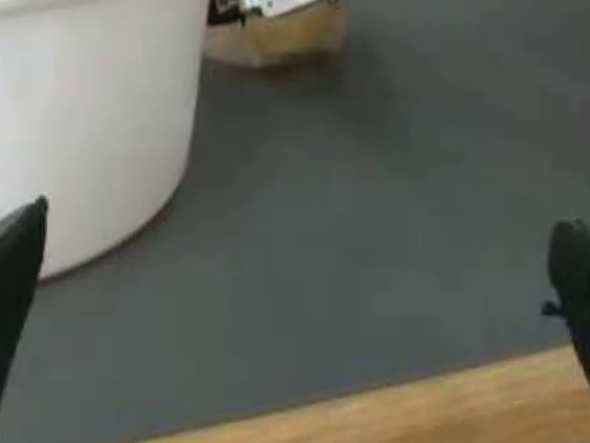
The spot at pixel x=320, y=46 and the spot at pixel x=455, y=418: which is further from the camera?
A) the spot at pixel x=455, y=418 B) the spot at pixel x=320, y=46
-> B
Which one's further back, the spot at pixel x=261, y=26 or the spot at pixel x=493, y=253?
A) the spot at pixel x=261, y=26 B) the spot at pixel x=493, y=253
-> A
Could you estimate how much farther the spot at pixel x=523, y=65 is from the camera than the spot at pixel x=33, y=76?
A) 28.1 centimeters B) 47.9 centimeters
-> A
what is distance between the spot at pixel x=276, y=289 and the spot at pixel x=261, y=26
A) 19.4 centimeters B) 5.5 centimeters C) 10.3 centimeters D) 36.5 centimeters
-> A
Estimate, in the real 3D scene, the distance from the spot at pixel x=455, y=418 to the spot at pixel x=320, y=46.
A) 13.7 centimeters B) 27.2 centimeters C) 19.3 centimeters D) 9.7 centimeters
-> B
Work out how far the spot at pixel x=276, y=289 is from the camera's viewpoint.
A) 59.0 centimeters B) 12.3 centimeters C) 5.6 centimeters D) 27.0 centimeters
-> D
